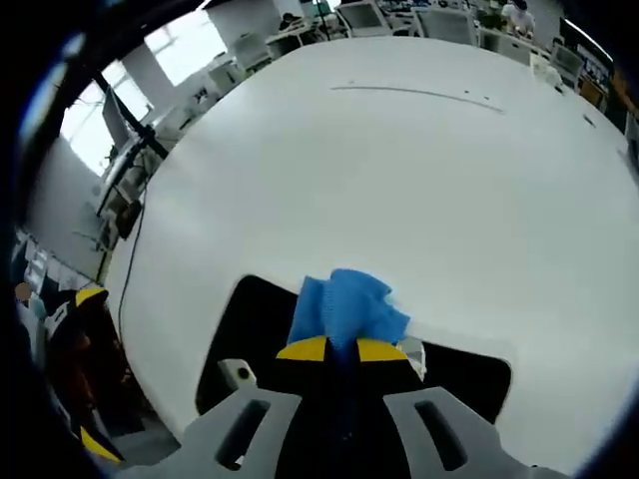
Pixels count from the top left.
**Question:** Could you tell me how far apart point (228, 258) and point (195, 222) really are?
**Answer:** 98 mm

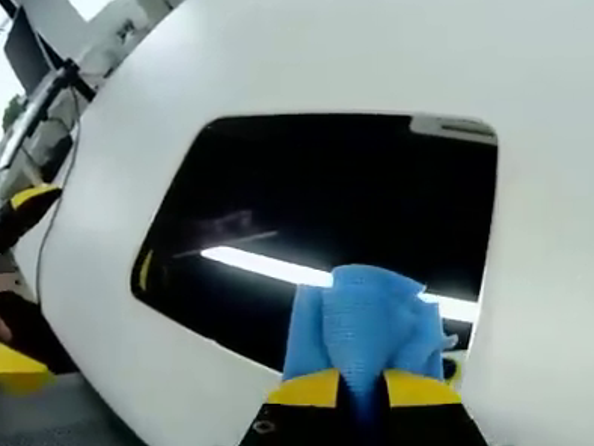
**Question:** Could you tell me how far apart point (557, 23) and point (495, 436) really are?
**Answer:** 318 mm

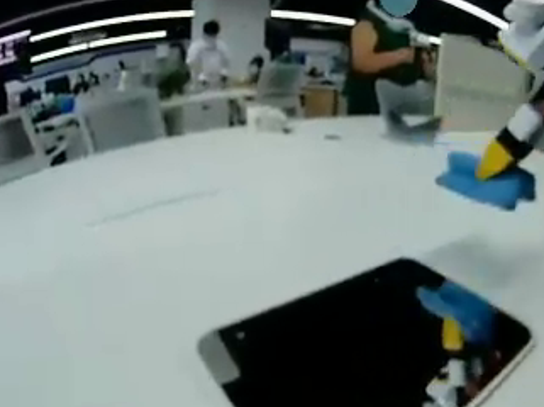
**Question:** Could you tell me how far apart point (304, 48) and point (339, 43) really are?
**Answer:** 617 mm

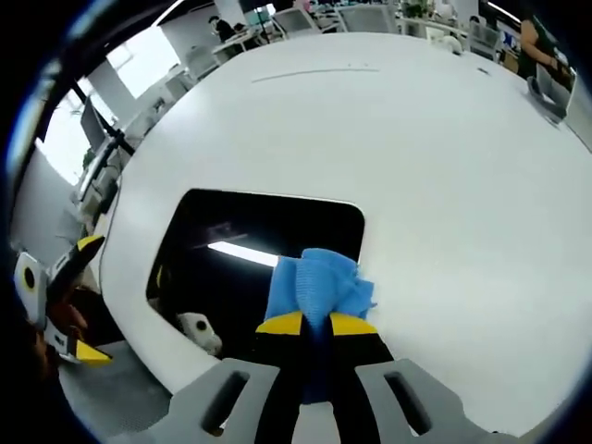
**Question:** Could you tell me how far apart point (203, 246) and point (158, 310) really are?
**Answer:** 99 mm

